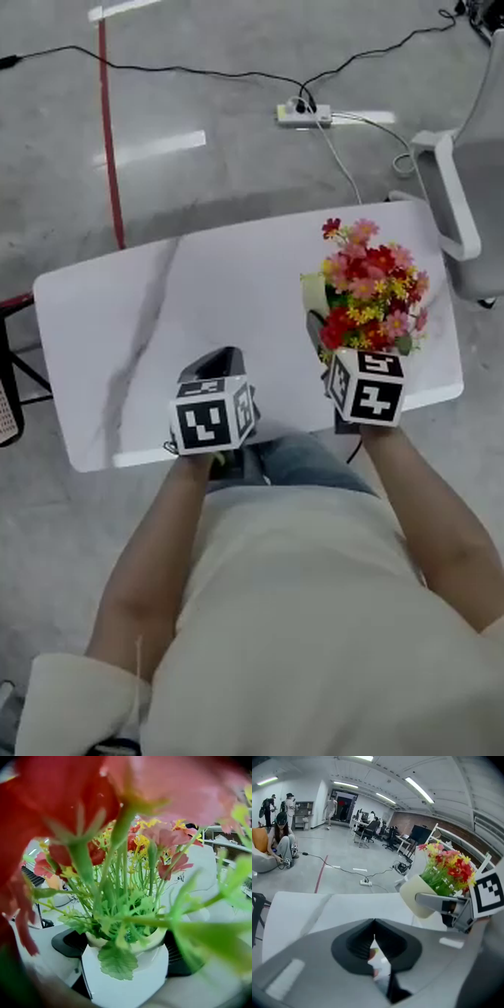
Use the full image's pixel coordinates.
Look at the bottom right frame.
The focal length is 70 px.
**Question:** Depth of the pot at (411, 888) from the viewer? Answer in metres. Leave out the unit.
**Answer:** 0.19

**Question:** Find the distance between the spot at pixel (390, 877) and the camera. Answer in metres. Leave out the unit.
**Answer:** 1.66

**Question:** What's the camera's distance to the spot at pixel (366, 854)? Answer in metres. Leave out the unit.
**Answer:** 2.04

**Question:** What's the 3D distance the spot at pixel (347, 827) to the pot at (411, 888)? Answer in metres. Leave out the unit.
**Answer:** 6.10

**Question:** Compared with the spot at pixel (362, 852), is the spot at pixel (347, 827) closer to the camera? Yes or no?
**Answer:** No

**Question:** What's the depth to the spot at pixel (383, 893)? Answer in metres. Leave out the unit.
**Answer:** 1.22

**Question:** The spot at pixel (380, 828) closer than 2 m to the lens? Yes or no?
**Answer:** No

